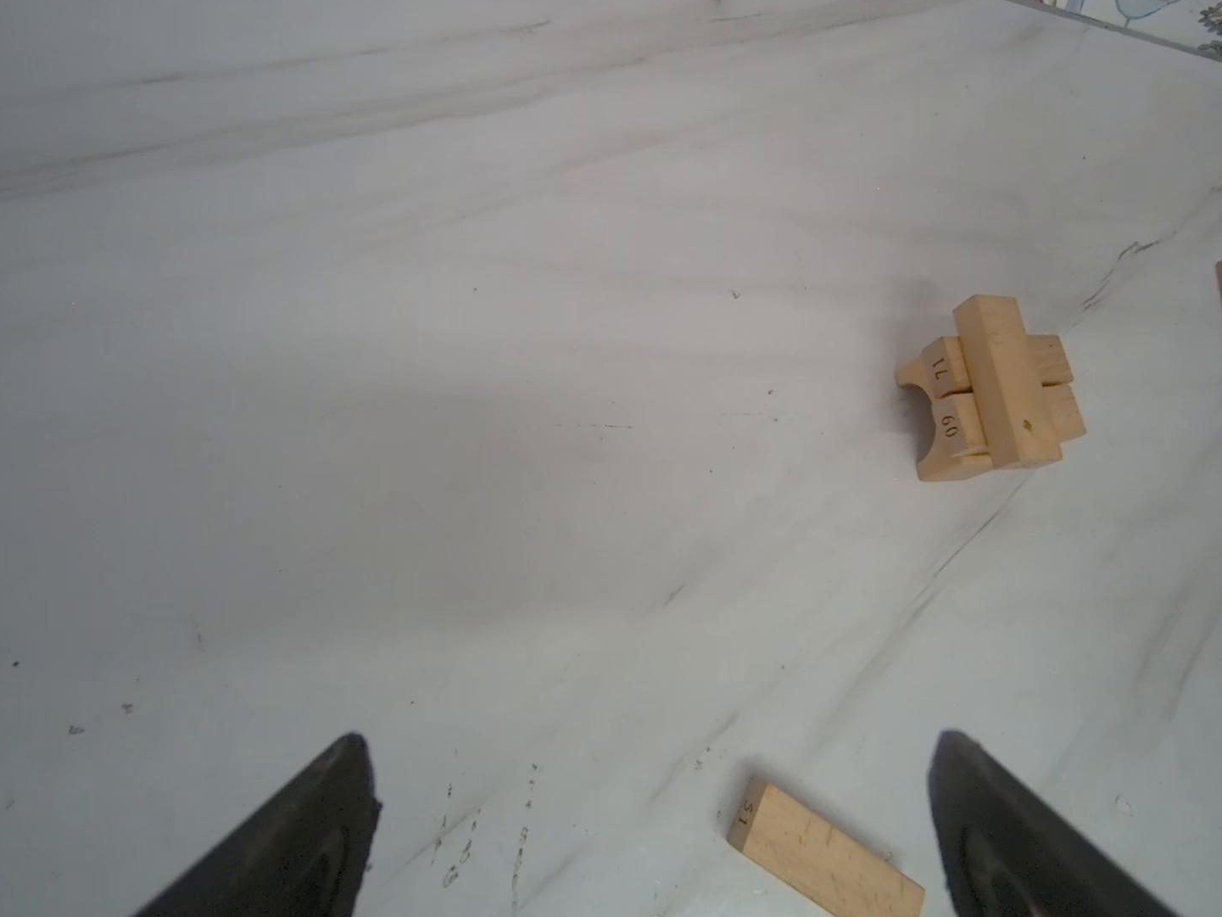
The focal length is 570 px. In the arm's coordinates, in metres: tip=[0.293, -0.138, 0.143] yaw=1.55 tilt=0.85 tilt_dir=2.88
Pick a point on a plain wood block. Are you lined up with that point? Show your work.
Plain wood block: at (993, 335)
Where the gripper would land if it went straight down: (551, 715)
Error right in the picture ≈ 0.181 m
Error up in the picture ≈ 0.146 m
Picture right, in the arm's axes = (cos(yaw), sin(yaw)) = (cos(1.55), sin(1.55)) = (0.021, 1.000)
Picture up, in the arm's axes = (-sin(yaw), cos(yaw)) = (-1.000, 0.021)
Move = error right * picture right + error up * picture up = 0.181 * (0.021, 1.000) + 0.146 * (-1.000, 0.021) = (-0.142, 0.184) m
New position = tip + move = (0.293, -0.138) + (-0.142, 0.184) = (0.151, 0.046) m
Length of the move = sqrt((-0.142)^2 + 0.184^2) = 0.232 m
Lined up (within 0.02 m)? 0.232 >= 0.02, so no
